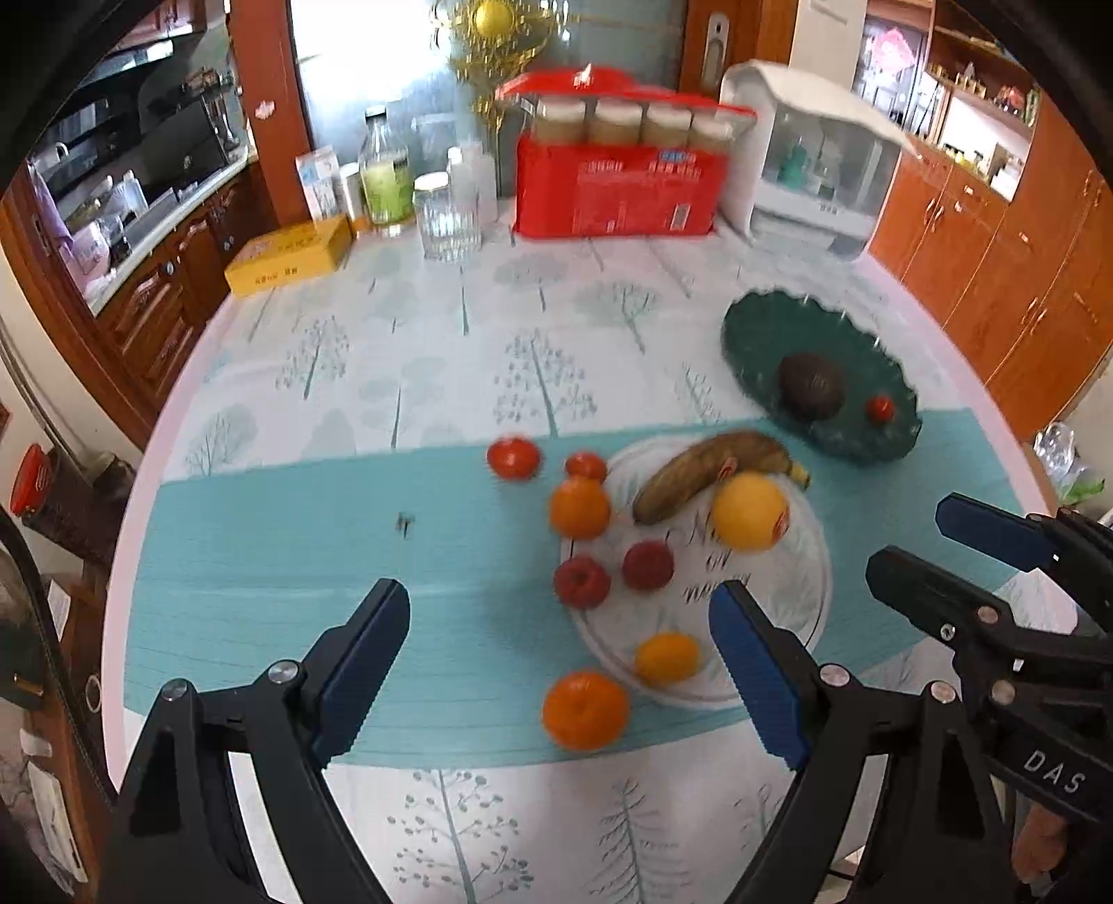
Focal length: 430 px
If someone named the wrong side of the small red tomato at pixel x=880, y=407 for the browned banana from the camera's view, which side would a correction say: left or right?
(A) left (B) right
A
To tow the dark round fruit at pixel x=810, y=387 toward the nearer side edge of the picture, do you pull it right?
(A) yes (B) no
A
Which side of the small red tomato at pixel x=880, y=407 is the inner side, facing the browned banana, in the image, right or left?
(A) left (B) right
A
